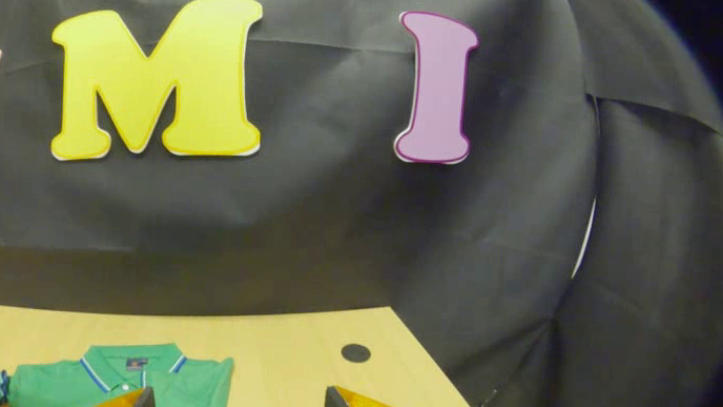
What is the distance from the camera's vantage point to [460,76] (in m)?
0.570

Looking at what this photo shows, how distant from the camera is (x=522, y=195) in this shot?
0.686 metres

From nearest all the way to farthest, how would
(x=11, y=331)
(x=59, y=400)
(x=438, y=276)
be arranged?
(x=59, y=400) → (x=11, y=331) → (x=438, y=276)

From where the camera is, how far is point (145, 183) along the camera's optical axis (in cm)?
43.2

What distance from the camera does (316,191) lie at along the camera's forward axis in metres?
0.535

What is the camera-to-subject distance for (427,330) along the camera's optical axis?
0.702m

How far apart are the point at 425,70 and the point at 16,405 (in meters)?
0.881

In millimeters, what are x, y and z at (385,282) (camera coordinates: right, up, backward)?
(54, -180, -683)

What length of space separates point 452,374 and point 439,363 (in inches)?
2.20

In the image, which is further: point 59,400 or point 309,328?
point 309,328

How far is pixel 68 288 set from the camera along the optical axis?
41.6cm

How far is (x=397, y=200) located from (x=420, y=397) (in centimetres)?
37.6

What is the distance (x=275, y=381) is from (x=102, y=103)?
22.36 inches

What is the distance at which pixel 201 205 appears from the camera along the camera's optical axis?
1.545 ft

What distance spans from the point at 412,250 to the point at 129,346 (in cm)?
56.3

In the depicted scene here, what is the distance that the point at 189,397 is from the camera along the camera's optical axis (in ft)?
1.131

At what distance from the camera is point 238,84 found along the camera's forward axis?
45.6cm

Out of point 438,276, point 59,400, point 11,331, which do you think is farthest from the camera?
point 438,276

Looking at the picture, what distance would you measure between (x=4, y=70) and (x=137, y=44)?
0.881 feet

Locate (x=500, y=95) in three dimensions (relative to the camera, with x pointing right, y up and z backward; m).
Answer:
(0.305, 0.251, -0.616)

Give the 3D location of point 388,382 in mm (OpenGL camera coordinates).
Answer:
(67, -319, -480)

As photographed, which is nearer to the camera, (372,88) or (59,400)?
(59,400)

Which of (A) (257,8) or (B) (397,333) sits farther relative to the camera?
(B) (397,333)
